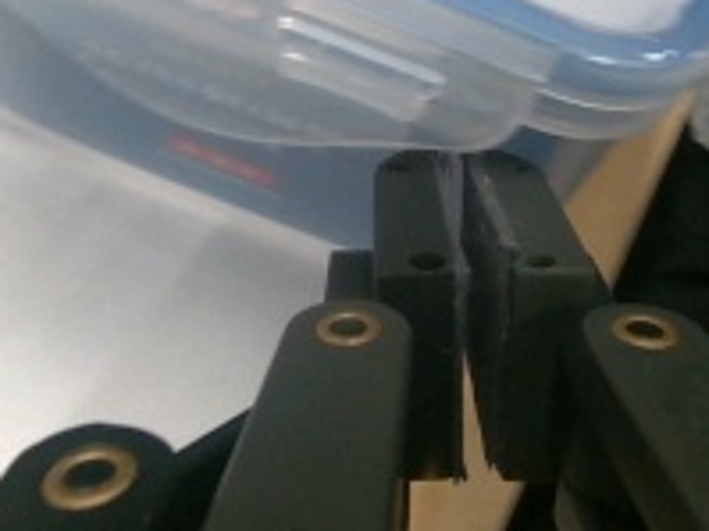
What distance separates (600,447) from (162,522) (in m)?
0.040

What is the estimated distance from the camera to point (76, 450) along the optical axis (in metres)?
0.064

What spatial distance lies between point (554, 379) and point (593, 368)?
0.013m

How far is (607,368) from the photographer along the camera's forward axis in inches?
2.73

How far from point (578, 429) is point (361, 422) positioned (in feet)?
0.088

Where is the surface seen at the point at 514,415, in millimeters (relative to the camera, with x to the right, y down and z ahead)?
(18, 17, 86)

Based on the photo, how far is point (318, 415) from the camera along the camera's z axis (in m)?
0.064

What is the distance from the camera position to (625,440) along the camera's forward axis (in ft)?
0.211

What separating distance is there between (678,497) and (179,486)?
38 mm

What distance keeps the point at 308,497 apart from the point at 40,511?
0.065ft

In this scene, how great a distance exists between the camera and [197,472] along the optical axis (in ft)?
0.215

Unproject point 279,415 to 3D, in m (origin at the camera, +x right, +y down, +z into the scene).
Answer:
(-0.006, 0.012, 0.065)

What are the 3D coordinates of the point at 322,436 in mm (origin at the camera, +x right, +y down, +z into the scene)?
(-2, 13, 62)

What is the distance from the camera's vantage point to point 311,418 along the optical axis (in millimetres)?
64

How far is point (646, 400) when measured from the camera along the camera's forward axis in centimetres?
6.5

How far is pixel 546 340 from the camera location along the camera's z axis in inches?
3.31

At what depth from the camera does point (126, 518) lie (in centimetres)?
5.7
